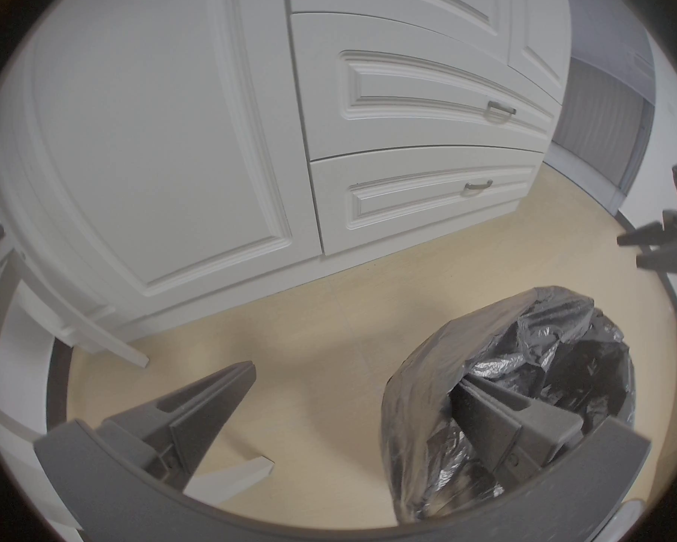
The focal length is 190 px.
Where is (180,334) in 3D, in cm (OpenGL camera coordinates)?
(-37.0, -14.9, -36.2)

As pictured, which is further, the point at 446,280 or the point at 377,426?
the point at 446,280

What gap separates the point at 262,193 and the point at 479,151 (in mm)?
433

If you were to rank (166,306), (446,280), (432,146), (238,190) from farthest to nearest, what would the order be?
(446,280)
(166,306)
(432,146)
(238,190)

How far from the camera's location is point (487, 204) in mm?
462

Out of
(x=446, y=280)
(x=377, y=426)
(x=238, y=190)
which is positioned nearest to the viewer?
(x=238, y=190)

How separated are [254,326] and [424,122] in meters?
0.483

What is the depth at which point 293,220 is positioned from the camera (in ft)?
0.968

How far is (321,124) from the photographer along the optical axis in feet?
0.670

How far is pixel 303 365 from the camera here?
1.063 feet

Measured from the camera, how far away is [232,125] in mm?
167

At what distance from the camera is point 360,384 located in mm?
298

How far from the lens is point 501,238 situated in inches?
19.57

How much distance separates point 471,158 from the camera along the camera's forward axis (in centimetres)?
31.9

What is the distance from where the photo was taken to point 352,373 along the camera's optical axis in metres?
0.311

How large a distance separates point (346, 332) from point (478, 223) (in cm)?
55.2

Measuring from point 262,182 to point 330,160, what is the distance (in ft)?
0.316

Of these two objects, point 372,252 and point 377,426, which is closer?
point 377,426

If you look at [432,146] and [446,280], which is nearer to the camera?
[432,146]

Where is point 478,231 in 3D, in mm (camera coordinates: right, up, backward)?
(442, 123, -519)

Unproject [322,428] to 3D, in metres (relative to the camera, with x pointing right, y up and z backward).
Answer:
(-0.027, -0.250, -0.255)

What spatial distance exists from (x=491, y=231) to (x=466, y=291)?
0.291 m

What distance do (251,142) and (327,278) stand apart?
0.312 metres
